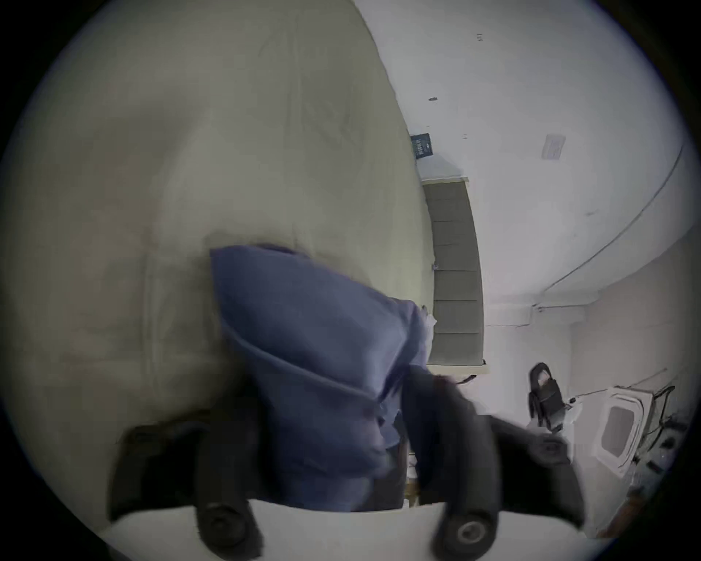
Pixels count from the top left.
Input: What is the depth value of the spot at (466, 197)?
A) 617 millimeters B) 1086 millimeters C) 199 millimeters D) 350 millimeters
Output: B)
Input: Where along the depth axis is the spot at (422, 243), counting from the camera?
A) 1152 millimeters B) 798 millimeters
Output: B)
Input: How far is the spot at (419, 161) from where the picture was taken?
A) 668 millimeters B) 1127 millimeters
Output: B)
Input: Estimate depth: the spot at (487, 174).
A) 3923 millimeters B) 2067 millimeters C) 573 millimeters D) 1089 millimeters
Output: D)
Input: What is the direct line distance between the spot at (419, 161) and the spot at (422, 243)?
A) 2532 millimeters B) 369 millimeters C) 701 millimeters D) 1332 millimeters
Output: C)
